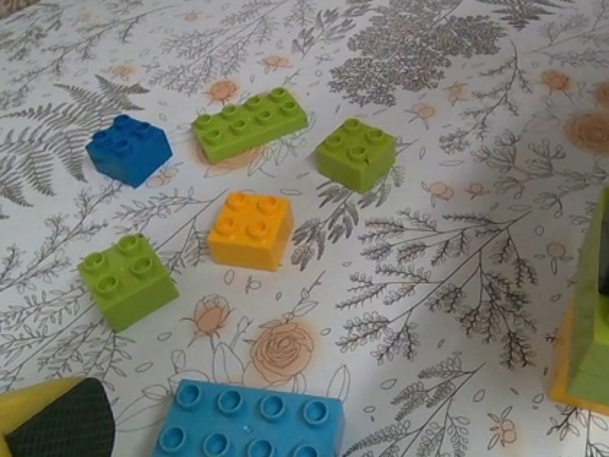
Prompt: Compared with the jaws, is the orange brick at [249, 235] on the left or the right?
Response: Left

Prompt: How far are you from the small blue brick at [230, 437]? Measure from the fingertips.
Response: 0.128 meters

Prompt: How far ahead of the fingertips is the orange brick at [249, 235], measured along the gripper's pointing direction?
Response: 0.158 meters

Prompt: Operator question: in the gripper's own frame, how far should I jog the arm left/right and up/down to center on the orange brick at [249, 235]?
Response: Left: 0.059 meters and down: 0.059 meters

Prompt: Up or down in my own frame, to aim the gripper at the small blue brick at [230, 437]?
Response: Down

